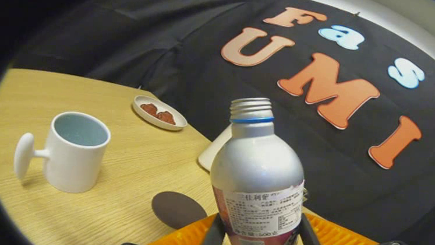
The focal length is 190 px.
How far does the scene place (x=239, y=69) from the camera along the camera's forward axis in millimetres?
938

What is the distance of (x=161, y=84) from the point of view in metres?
0.995

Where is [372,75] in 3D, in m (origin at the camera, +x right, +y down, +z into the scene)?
(0.688, -0.291, 0.649)

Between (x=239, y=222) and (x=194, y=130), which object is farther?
(x=194, y=130)

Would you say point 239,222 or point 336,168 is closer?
point 239,222

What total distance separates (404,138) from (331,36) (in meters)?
0.673

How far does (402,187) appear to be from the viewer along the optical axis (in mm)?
518

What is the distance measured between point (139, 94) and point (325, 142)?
2.743 ft

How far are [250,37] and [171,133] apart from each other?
2.341 ft

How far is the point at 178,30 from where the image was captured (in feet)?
2.840

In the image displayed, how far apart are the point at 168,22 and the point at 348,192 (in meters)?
1.251

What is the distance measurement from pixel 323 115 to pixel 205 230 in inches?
31.81

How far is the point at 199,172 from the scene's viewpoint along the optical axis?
50.0 cm

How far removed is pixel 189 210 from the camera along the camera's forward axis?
319mm

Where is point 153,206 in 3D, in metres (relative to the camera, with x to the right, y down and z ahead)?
(-0.113, 0.152, 0.277)

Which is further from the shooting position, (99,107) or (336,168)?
(336,168)

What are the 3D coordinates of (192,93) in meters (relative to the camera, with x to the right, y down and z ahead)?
(-0.136, -0.177, 1.026)

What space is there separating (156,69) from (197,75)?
0.229 meters

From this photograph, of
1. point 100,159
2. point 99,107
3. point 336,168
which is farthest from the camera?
point 336,168

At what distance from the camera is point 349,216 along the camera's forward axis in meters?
0.643

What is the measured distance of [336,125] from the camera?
72.2cm

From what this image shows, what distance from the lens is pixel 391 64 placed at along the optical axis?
59.7 cm

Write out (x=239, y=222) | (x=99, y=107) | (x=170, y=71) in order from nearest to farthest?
(x=239, y=222) → (x=99, y=107) → (x=170, y=71)
